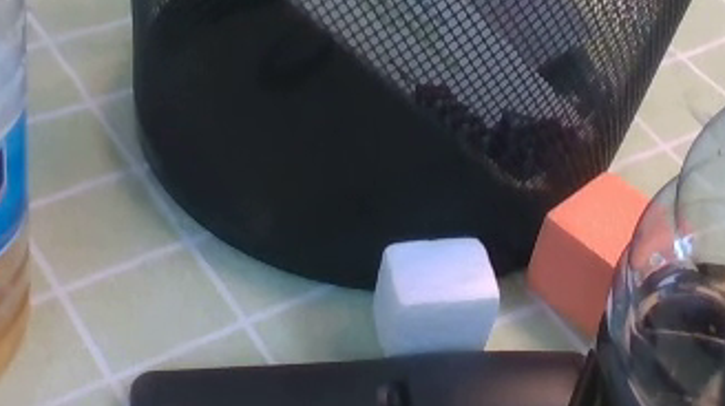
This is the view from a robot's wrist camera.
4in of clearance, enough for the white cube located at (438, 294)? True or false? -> true
